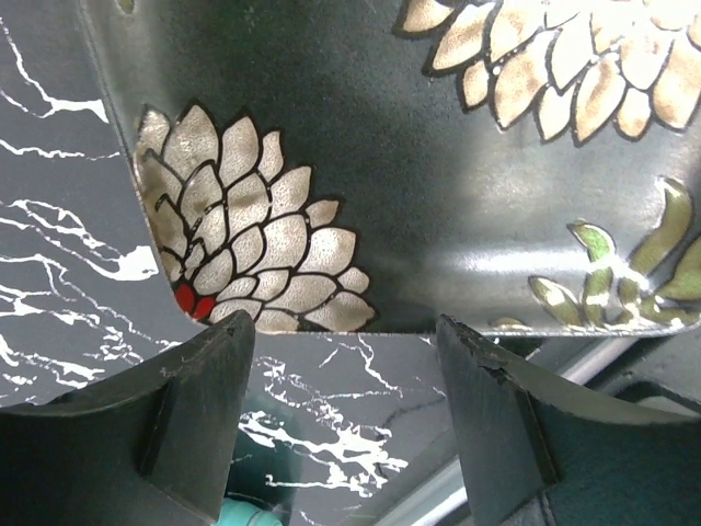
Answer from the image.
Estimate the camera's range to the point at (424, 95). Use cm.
13.0 centimeters
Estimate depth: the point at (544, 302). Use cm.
15.8 centimeters
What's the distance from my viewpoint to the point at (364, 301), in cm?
16.2 centimeters
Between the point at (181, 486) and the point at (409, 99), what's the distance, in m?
0.118 meters
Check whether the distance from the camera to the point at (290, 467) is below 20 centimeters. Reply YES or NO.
NO
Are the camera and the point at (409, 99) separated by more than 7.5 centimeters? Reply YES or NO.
YES
